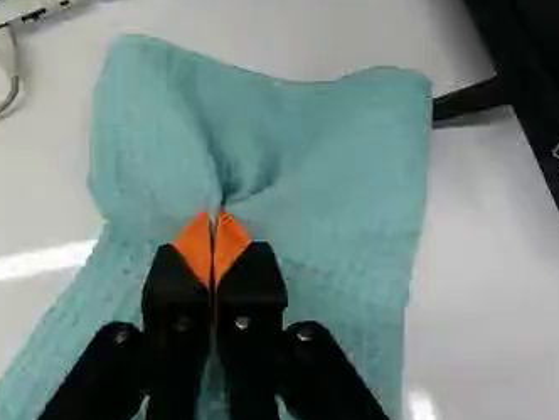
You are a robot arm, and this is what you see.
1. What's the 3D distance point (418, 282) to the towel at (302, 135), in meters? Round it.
My estimate is 0.10 meters.
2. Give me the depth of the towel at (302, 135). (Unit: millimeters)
That's 213 millimeters.
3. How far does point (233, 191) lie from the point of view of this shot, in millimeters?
Looks like 198 millimeters.
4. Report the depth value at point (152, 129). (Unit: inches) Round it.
About 8 inches from the camera.
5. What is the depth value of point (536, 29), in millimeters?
Looks like 199 millimeters.
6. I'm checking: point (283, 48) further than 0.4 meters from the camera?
no
